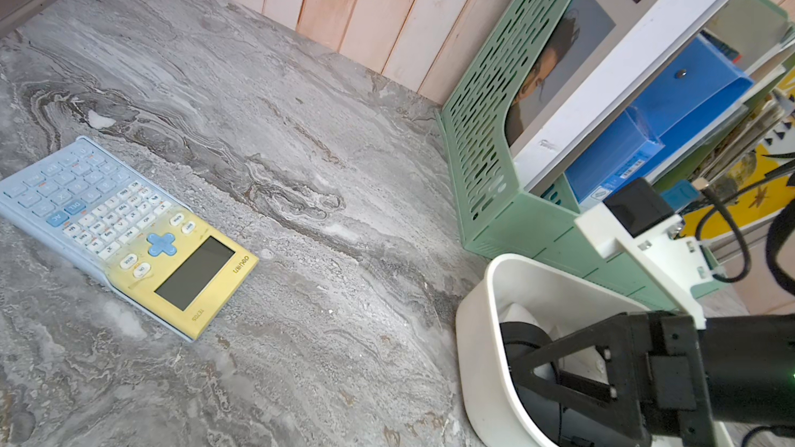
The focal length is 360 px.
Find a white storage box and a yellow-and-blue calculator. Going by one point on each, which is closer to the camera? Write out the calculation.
White storage box: pixel (558, 297), depth ≈ 35.7 cm
Yellow-and-blue calculator: pixel (78, 199), depth ≈ 24.7 cm
Comparison: 24.7 < 35.7
Closer: yellow-and-blue calculator
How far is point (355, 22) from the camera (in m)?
0.504
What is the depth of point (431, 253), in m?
0.383
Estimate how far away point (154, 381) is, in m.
0.223
